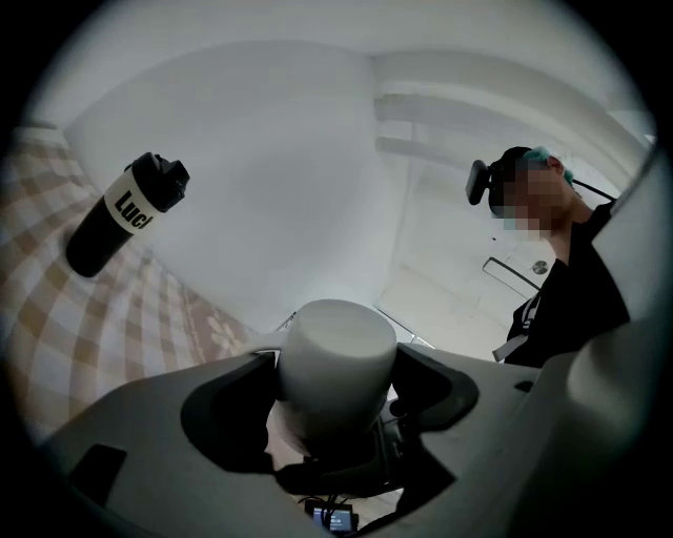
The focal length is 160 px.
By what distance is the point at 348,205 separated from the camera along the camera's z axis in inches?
33.98

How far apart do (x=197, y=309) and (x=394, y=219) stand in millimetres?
1617

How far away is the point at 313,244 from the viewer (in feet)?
2.634

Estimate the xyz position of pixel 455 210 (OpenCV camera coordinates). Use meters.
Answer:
(1.401, -0.673, 1.546)

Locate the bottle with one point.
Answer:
(122, 215)

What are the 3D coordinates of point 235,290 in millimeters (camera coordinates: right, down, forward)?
(-409, 92, 571)

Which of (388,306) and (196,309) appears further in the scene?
(388,306)

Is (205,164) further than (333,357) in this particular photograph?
Yes

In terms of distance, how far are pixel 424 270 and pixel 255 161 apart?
9.419 ft

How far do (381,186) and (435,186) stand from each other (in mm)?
1037

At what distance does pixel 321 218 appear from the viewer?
0.752m

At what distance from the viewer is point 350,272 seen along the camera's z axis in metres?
1.307

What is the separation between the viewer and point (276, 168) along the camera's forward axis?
467 mm

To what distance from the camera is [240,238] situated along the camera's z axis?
49.7 cm

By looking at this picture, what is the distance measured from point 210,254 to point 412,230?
2335 mm

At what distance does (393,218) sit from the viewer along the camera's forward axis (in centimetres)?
144.8

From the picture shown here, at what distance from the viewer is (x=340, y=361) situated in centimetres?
7.4

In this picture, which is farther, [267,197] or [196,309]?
[267,197]
